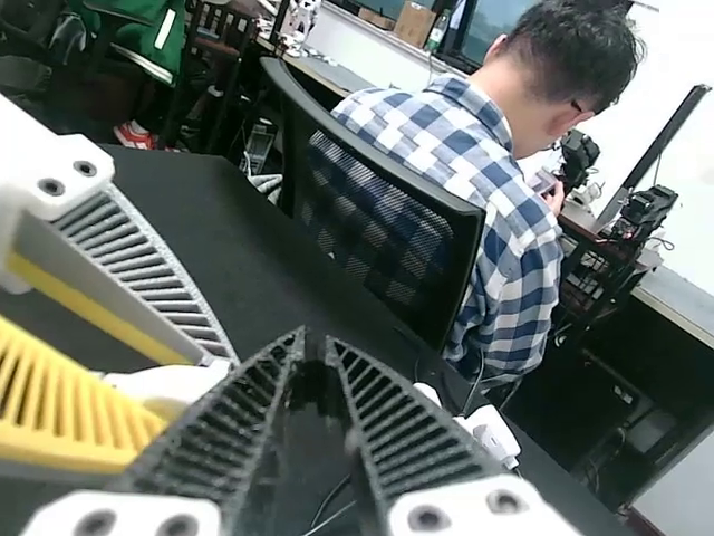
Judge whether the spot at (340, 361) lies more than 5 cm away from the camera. yes
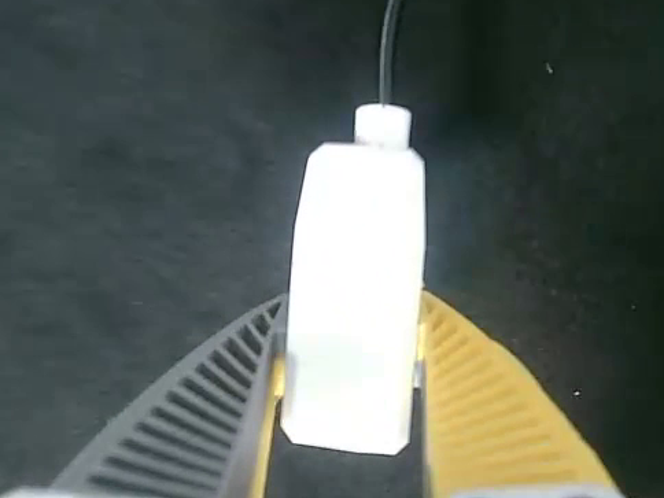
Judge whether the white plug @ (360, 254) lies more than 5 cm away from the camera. yes
